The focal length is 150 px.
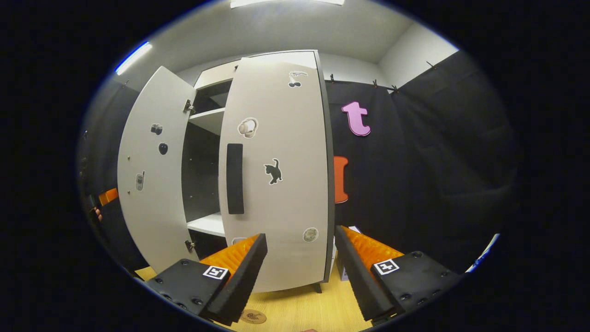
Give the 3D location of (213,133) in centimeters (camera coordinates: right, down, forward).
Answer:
(-41.1, -20.8, 63.8)

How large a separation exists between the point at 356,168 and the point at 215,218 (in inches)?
34.03

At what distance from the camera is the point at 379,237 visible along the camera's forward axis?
2.765 feet

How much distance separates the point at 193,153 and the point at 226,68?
42.7 cm

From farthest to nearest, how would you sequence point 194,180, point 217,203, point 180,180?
point 217,203 > point 194,180 > point 180,180

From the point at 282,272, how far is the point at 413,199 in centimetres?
99.4

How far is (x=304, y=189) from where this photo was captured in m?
0.356

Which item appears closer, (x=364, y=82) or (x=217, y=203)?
(x=217, y=203)

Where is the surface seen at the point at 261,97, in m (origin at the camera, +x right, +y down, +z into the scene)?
(-0.096, -0.231, 0.367)

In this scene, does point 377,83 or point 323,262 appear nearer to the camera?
point 323,262

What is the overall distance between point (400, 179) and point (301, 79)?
0.954 metres

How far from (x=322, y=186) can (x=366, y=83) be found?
135.1 cm

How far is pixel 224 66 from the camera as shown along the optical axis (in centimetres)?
42.7

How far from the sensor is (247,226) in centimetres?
33.0

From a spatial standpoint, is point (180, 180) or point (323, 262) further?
point (180, 180)

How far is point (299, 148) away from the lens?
366 mm

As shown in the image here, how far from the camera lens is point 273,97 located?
371 millimetres

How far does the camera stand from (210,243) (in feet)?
1.759

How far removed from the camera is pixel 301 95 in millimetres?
383

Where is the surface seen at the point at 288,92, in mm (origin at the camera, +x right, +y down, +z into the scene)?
(-20, -256, 380)

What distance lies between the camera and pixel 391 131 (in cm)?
90.1

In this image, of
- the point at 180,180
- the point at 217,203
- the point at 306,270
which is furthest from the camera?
the point at 217,203

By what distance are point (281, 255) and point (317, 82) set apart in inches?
23.47
